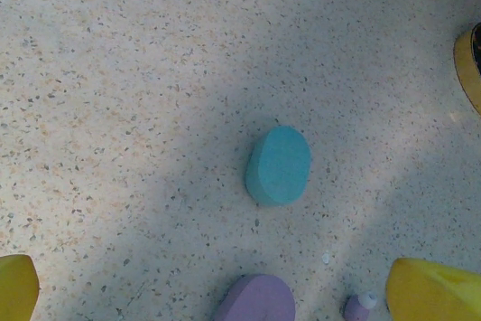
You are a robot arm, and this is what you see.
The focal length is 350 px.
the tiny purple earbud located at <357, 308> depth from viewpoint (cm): 24.7
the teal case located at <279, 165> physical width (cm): 4.7
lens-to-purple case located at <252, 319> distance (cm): 20.2
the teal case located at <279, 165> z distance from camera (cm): 24.4
